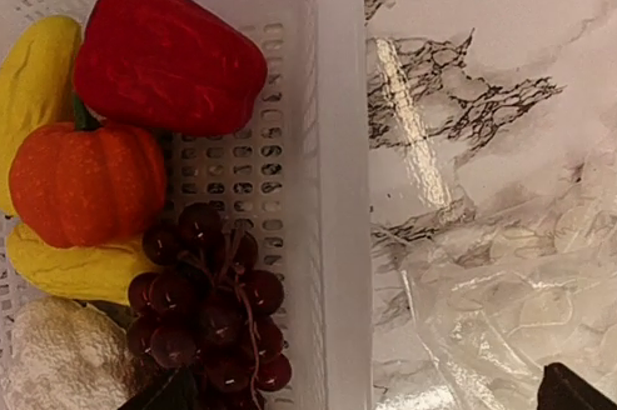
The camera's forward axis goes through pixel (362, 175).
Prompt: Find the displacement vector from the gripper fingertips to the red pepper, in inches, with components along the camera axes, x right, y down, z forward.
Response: -3.3, -3.9, 2.6

